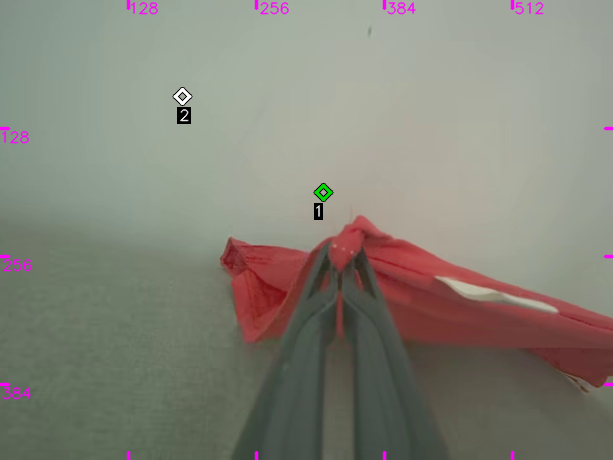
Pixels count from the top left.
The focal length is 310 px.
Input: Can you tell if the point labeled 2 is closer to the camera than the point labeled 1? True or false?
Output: True.
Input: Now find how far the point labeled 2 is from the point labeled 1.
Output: 19.4 centimeters.
